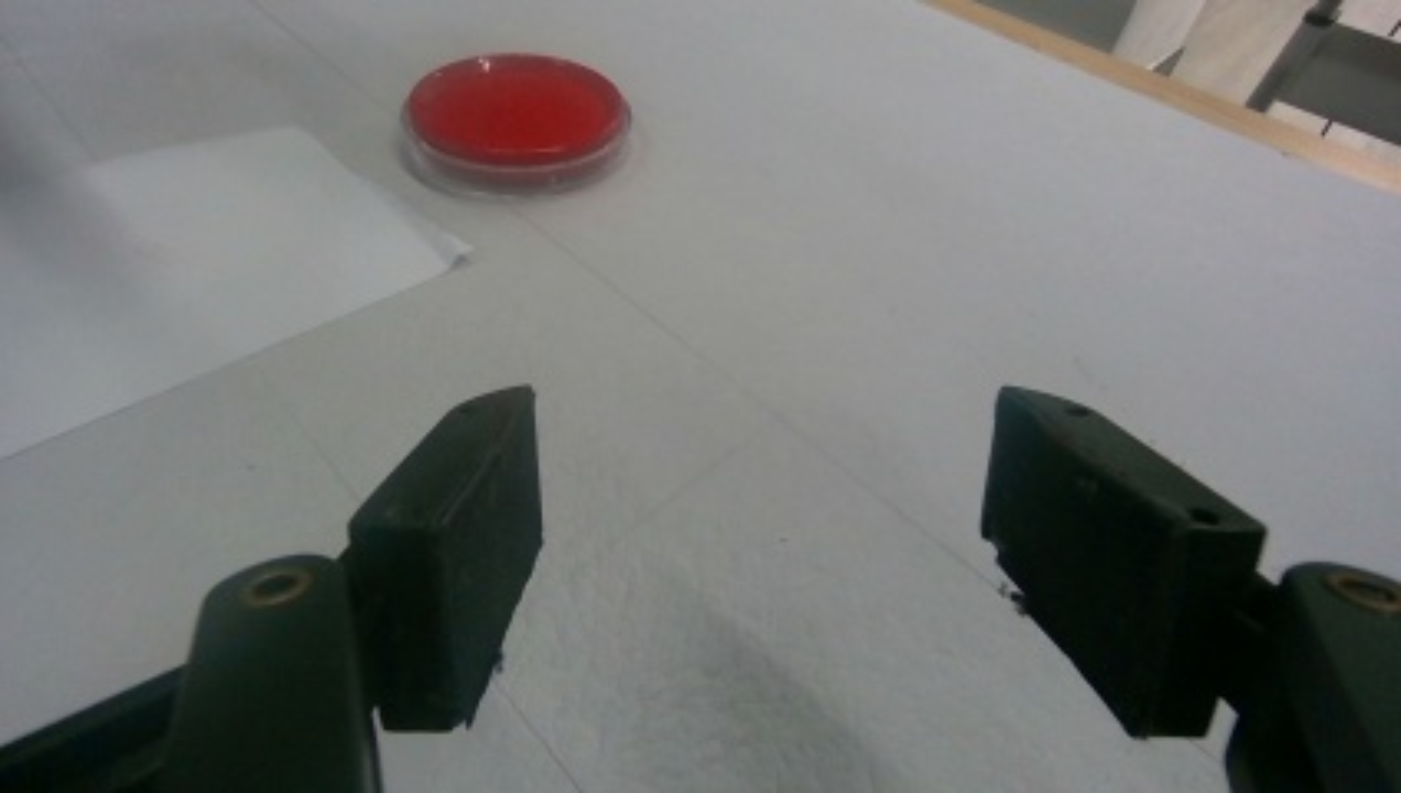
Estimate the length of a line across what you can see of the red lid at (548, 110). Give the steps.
Real size: about 7.5 cm
Edge pixels: (408, 110), (626, 110)
Apparent size = 626 - 408 = 218 px
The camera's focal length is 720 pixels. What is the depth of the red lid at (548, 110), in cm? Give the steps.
Distance from the camera = focal length * real size / apparent size = 720 * 7.5 / 218 = 24.8 cm
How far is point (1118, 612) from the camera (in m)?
0.071
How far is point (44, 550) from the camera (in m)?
0.144
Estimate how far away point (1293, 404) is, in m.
0.210
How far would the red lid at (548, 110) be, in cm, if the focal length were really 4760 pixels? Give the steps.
Distance from the camera = focal length * real size / apparent size = 4760 * 7.5 / 218 = 163.8 cm
